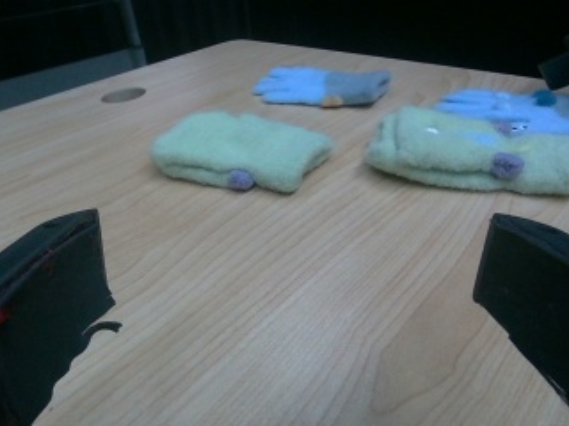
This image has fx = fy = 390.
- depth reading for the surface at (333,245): 198mm
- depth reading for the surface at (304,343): 151mm
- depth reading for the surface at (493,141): 235mm
